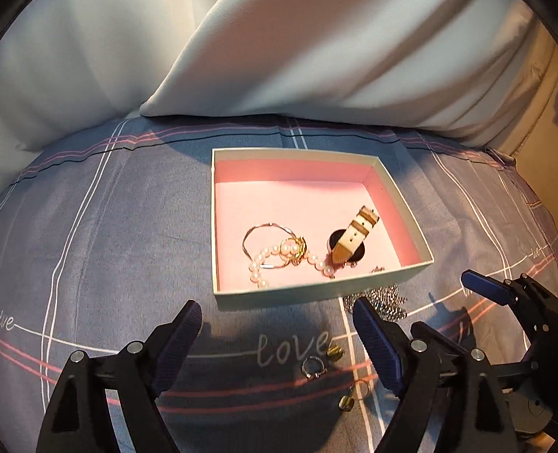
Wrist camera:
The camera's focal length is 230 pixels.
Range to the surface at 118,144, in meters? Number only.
0.287
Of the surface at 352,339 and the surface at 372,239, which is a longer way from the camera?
surface at 372,239
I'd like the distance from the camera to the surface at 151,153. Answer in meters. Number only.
0.281
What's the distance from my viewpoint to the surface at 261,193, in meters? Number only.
0.254
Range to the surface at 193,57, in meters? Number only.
0.159
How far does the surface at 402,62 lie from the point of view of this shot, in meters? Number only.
0.207
